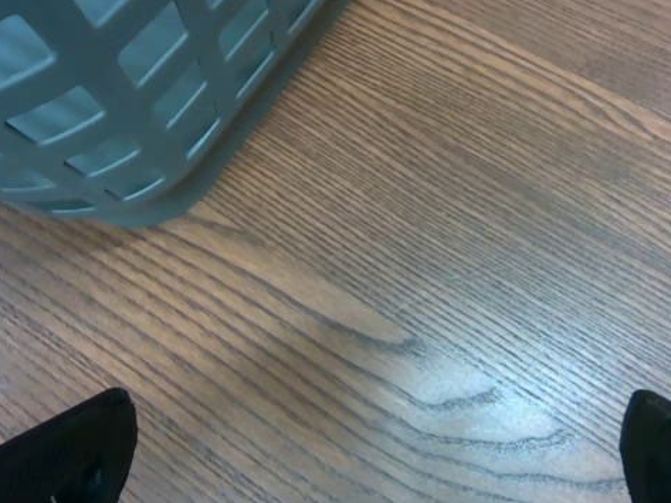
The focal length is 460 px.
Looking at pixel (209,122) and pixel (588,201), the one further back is pixel (588,201).
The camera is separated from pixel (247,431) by 18.5 cm.
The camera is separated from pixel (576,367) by 18.2 cm.
